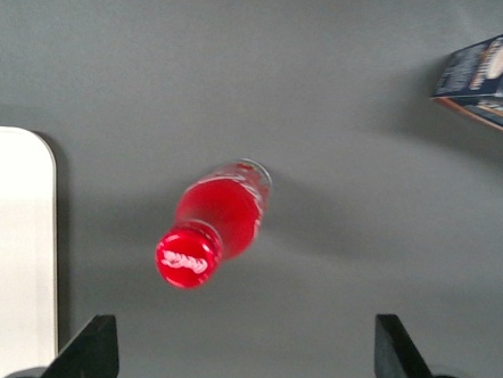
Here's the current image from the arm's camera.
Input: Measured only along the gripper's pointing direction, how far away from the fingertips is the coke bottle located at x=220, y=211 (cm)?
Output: 8.2 cm
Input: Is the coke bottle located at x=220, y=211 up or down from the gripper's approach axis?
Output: up
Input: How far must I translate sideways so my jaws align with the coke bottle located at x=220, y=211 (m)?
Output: 0.017 m to the left
